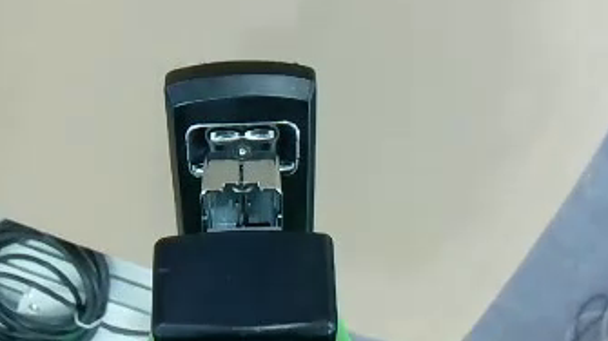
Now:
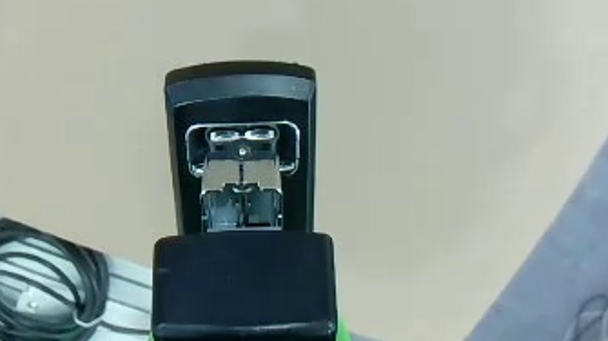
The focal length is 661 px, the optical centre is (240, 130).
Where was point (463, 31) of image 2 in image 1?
[461, 32]
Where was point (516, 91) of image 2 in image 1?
[513, 91]
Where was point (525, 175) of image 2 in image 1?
[523, 174]
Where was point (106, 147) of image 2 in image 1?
[106, 149]
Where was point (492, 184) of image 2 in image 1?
[490, 183]
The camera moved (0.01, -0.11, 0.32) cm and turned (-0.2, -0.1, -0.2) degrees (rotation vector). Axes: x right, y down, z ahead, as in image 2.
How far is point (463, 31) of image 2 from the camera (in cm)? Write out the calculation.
Same point in image 1: (461, 32)
Lens distortion: too large to triangulate
Estimated depth ≈ 40.1 cm
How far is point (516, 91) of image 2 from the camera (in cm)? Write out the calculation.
Same point in image 1: (513, 91)
Lens distortion: too large to triangulate
Estimated depth ≈ 42.1 cm
